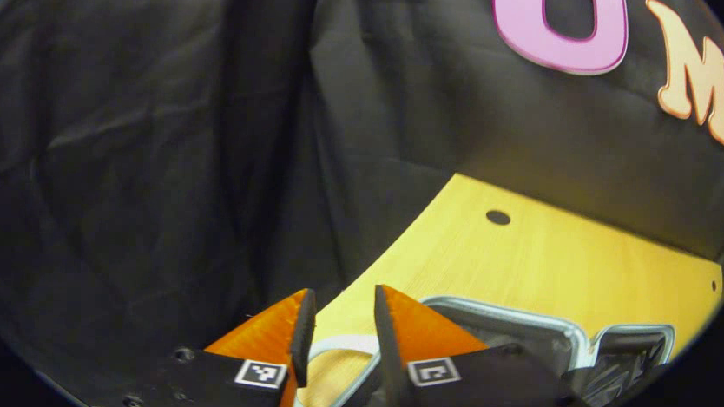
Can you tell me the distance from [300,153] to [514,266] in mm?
578

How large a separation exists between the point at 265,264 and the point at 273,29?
679 millimetres

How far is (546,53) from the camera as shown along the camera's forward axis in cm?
35.0

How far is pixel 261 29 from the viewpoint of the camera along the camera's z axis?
440 millimetres

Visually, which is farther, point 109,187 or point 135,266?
point 135,266

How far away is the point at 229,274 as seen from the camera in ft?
2.012

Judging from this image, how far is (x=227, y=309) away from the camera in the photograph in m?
0.636

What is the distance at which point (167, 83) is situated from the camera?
343 mm

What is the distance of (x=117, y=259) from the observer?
1.207 feet

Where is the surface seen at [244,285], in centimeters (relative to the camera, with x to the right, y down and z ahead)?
(-30.7, 25.5, 66.8)

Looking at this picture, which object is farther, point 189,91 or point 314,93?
point 314,93

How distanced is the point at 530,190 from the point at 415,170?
28.3 cm

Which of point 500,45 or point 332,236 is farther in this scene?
point 332,236

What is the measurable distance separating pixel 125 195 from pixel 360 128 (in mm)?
566

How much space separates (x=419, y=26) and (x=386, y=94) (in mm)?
198

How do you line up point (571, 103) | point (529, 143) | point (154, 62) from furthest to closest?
point (529, 143), point (571, 103), point (154, 62)

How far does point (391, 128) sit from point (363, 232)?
37.6 centimetres

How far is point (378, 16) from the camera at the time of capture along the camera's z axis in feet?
1.577

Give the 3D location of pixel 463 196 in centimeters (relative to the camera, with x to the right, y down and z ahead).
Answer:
(22.4, -1.3, 58.7)

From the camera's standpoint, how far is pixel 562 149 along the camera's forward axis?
0.440 meters

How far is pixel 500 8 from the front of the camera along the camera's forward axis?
344mm

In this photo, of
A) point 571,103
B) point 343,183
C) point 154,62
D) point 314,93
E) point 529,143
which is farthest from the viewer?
point 343,183

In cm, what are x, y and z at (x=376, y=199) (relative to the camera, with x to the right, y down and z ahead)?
(4.0, -1.3, 77.7)
